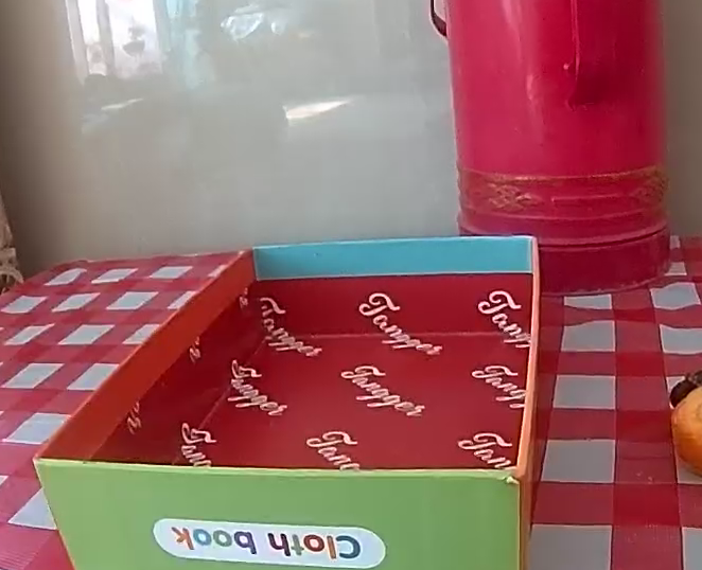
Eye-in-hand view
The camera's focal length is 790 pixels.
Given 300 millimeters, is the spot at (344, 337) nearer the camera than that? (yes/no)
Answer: No.
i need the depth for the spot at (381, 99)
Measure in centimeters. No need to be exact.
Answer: ~65 centimeters.
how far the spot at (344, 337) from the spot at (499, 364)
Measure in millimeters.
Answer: ~102 millimeters.
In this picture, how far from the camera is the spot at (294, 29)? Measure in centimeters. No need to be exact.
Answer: ~65 centimeters.
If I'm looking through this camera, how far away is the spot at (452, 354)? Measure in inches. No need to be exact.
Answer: ~17 inches.
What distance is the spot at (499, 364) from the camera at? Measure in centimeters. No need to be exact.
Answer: ~40 centimeters.
